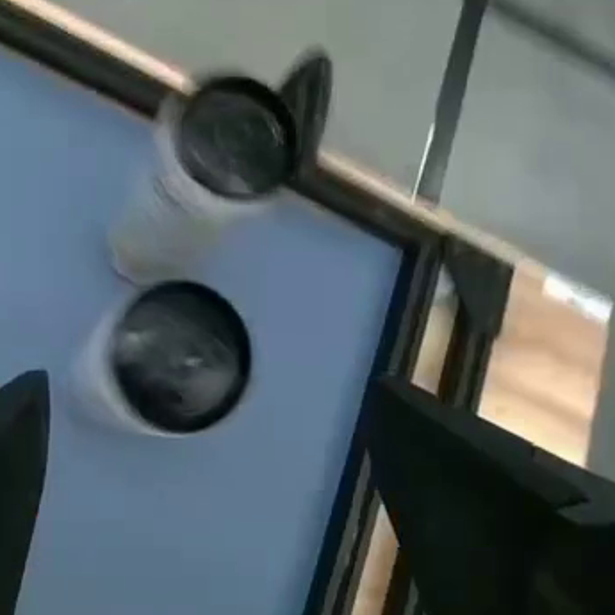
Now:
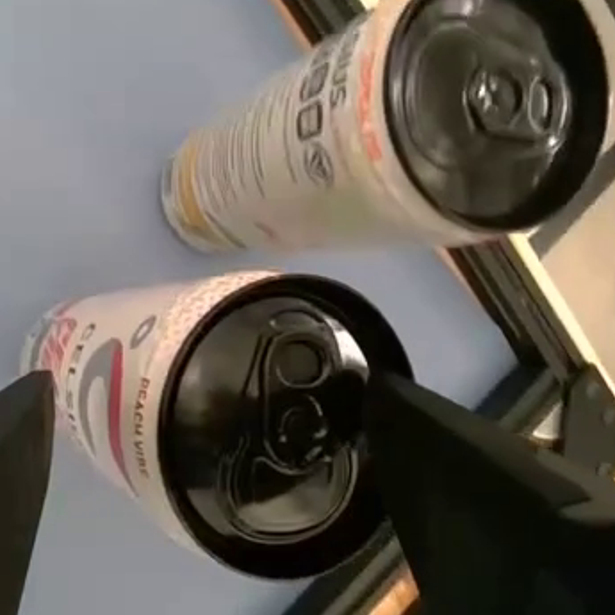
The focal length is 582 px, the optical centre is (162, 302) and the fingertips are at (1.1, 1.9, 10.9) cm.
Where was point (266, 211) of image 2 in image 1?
[163, 241]
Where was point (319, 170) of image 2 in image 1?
[176, 206]
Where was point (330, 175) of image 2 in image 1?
[182, 206]
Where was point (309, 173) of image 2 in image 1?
[172, 211]
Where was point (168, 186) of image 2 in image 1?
[111, 252]
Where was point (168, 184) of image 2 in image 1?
[111, 251]
